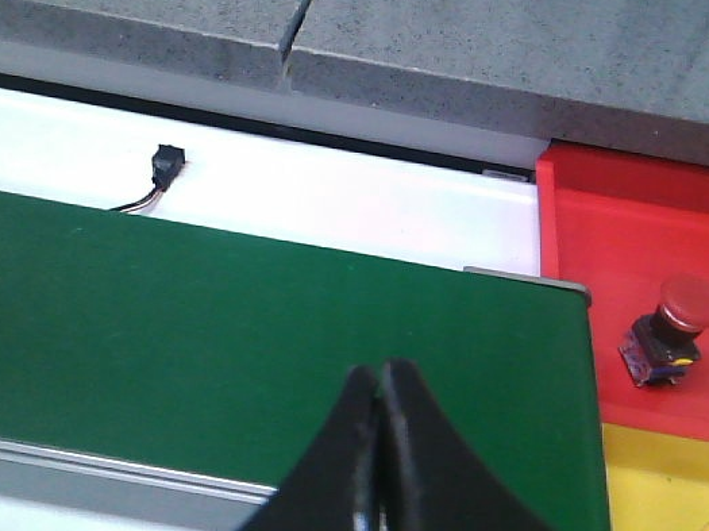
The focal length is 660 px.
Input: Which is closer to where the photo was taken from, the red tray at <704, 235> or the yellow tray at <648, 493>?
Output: yellow tray
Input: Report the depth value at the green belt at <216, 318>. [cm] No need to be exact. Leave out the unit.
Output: 36
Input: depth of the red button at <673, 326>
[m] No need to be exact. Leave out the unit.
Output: 0.40
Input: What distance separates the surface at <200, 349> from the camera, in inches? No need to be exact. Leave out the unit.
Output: 14
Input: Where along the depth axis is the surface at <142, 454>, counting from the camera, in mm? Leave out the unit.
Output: 314
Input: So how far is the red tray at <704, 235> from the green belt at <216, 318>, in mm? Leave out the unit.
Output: 406
